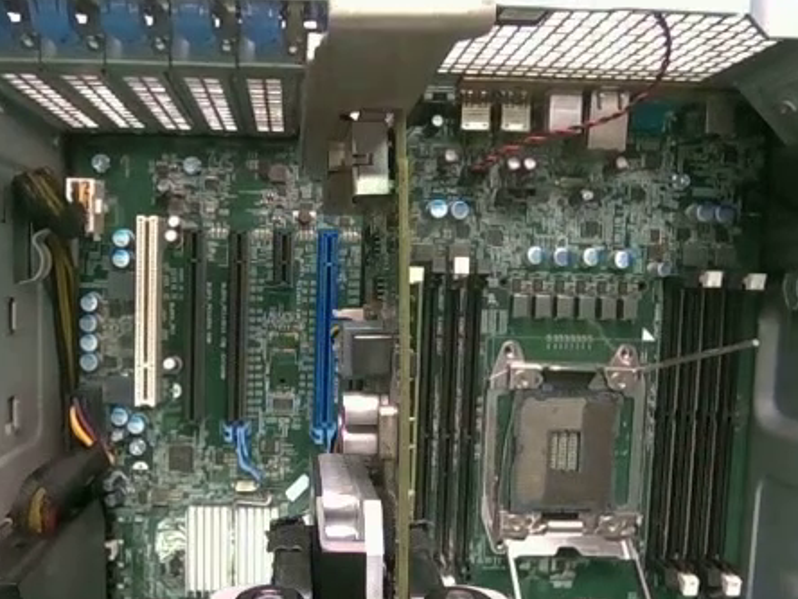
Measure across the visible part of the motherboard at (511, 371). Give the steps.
Actual size ≈ 31.7 cm
Edge pixels: (81, 366), (749, 374)
Size in the image = sqrt((749 - 81)^2 + (374 - 366)^2) = 668 px
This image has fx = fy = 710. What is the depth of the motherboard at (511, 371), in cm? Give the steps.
Distance from the camera = focal length * actual size / size in the image = 710 * 31.7 / 668 = 33.7 cm
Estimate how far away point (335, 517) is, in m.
0.130
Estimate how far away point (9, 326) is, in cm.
27.1
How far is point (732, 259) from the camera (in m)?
0.330
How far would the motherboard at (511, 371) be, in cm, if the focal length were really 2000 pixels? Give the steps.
Distance from the camera = focal length * actual size / size in the image = 2000 * 31.7 / 668 = 94.9 cm
